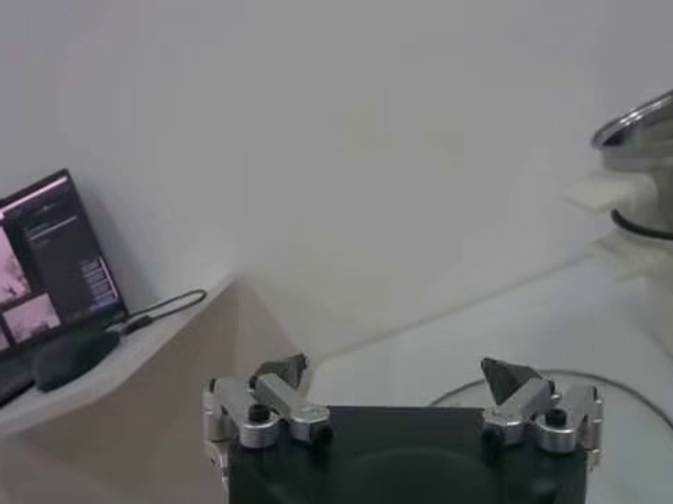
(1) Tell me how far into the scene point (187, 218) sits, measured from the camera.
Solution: Roughly 0.763 m.
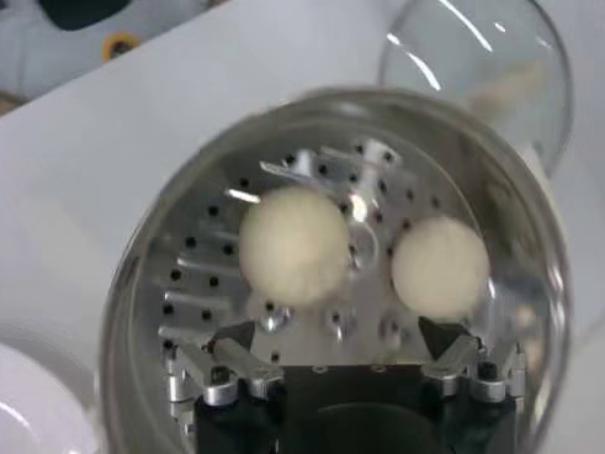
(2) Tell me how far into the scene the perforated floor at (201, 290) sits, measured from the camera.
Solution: Roughly 0.271 m.
